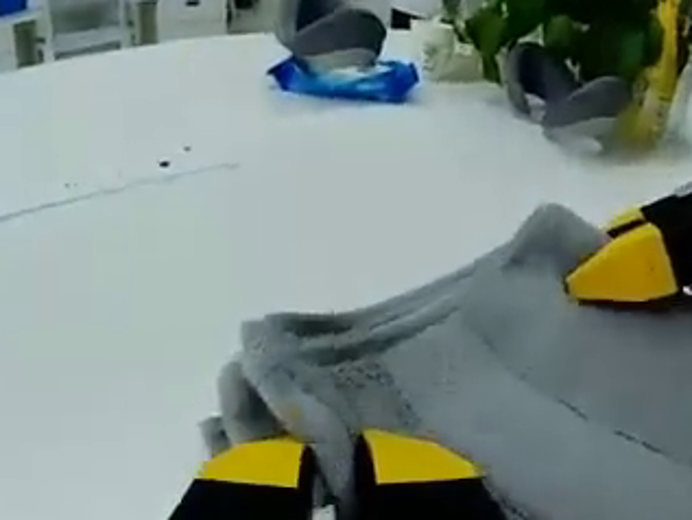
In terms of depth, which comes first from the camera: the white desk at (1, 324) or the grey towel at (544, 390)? The grey towel.
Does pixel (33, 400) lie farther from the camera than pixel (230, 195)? No.
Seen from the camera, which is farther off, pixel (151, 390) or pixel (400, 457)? Pixel (151, 390).
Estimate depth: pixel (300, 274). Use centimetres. Approximately 24.8 centimeters.
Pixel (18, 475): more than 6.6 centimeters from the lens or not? Yes.
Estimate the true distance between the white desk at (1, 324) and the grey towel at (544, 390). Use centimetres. Approximately 24.9 centimeters.
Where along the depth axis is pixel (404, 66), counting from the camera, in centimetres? Approximately 54.3 centimeters.
